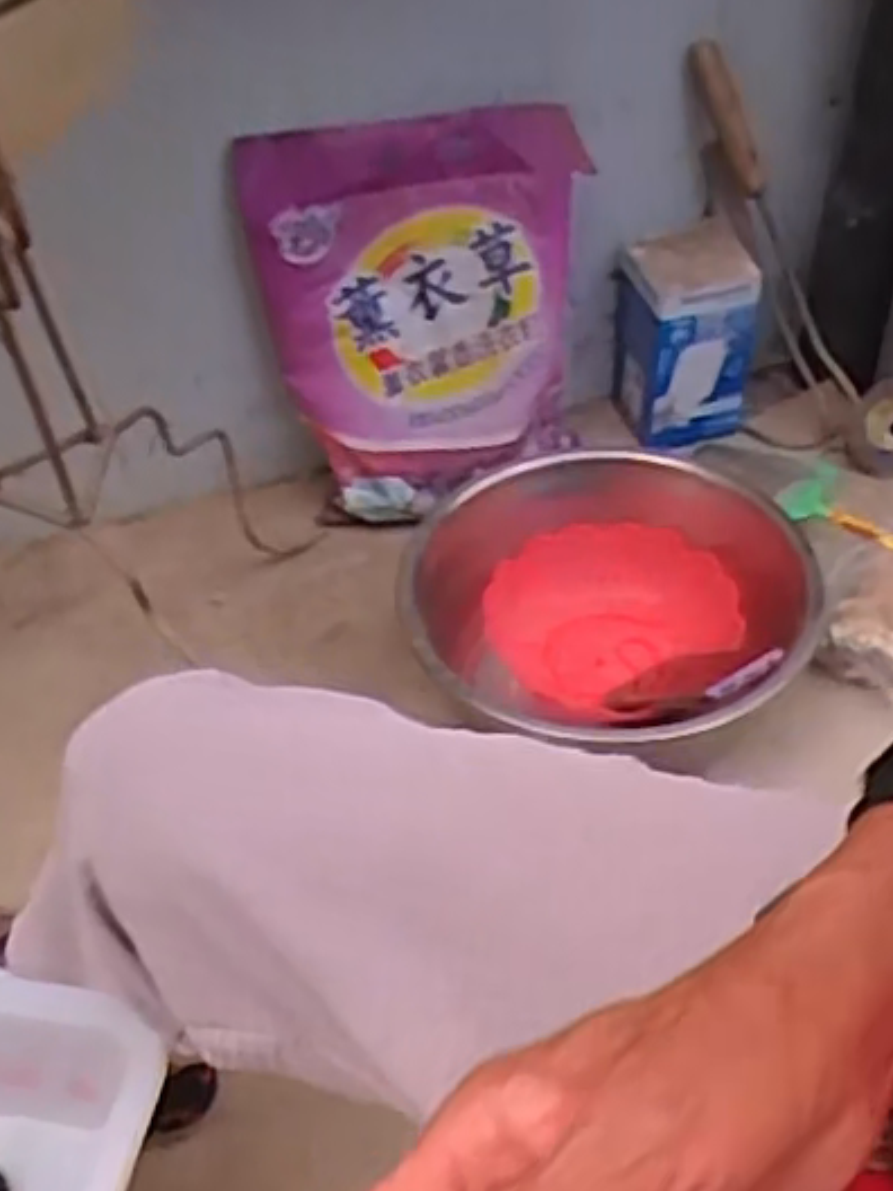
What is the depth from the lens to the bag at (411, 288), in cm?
108.1
